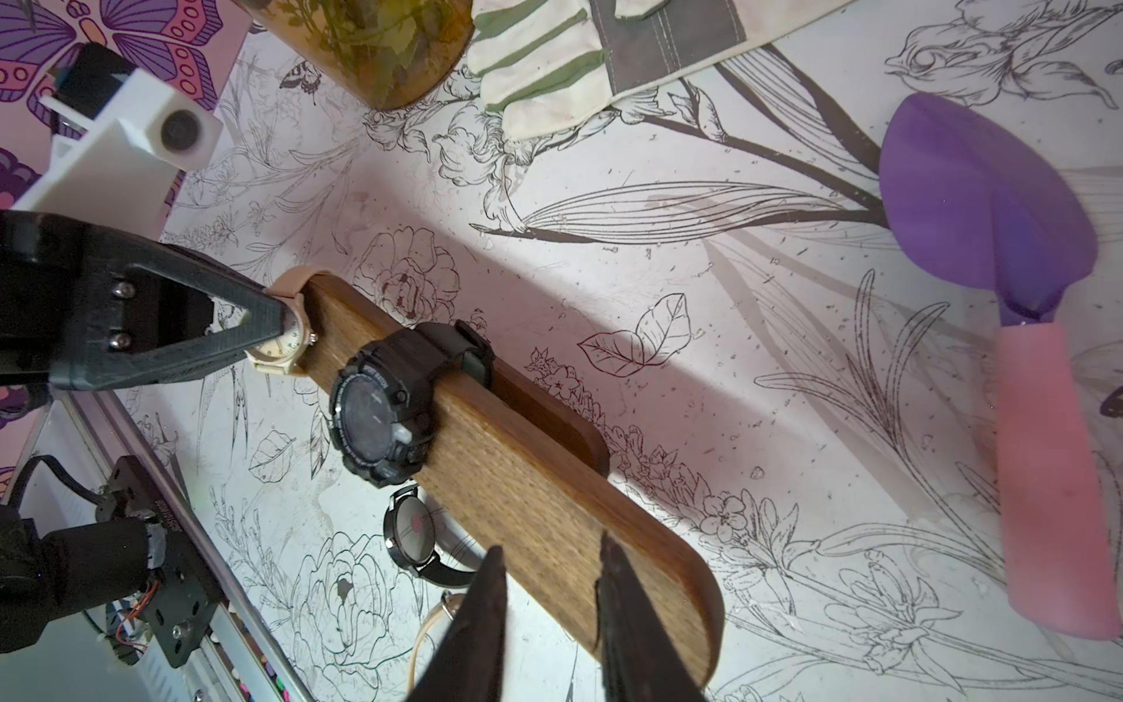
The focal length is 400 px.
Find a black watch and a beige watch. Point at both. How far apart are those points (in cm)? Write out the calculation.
Black watch: pixel (383, 427), depth: about 16.3 cm
Beige watch: pixel (275, 357), depth: about 19.6 cm
Difference across the image: about 7.3 cm
Depth difference = 19.6 - 16.3 = 3.3 cm
Total distance = sqrt(difference across the image^2 + depth difference^2) = sqrt(7.3^2 + 3.3^2) = 8.0 cm
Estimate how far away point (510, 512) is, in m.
0.153
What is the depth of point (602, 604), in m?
0.089
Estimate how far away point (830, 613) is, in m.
0.178
